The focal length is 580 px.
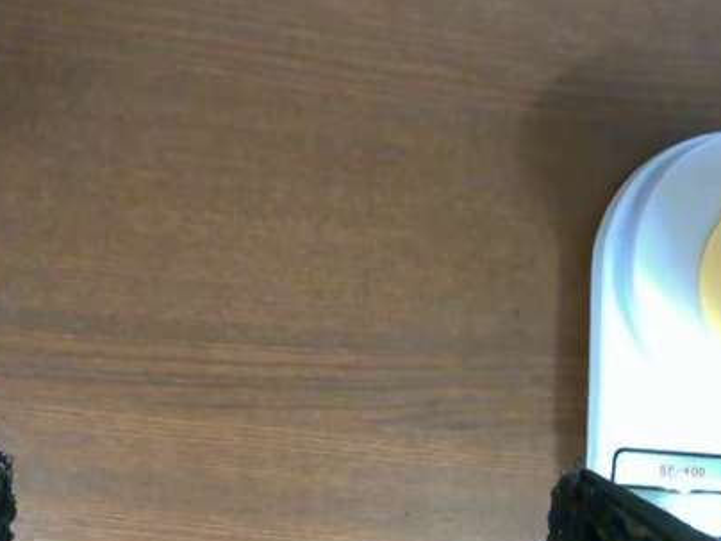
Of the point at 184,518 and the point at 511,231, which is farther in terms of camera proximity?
the point at 511,231

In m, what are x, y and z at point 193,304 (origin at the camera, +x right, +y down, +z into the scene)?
(-0.084, 0.017, 0.283)

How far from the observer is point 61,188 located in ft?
0.922

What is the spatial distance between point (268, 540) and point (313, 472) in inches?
1.52

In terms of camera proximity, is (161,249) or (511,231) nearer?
(161,249)

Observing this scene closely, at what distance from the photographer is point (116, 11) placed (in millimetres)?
301

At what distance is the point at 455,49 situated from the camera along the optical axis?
1.080 feet

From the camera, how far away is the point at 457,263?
0.310 meters

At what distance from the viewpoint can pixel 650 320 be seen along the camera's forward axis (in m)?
0.284

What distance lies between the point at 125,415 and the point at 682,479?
269 millimetres

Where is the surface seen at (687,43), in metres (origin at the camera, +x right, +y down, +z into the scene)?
(0.183, -0.128, 0.354)

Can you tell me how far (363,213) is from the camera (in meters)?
0.306

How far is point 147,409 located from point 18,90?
179 mm

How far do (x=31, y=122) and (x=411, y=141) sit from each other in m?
0.199

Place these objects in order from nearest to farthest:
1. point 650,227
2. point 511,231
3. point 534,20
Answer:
point 650,227 < point 511,231 < point 534,20

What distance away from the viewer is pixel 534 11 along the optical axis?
34.1 centimetres

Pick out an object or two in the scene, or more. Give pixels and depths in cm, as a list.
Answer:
- scale (666,379): 29.1 cm

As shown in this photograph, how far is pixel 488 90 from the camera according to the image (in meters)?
0.328
